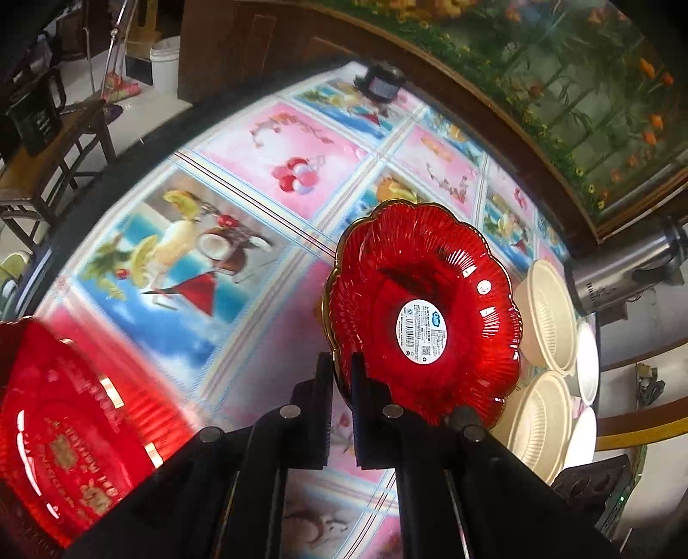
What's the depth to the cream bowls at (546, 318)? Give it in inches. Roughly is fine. 11 in
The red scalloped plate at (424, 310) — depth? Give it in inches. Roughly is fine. 7 in
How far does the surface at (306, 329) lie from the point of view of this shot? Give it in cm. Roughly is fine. 18 cm
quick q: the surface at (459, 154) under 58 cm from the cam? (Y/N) Y
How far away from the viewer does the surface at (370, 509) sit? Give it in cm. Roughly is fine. 15 cm
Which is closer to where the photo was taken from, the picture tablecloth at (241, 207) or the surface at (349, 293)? the surface at (349, 293)
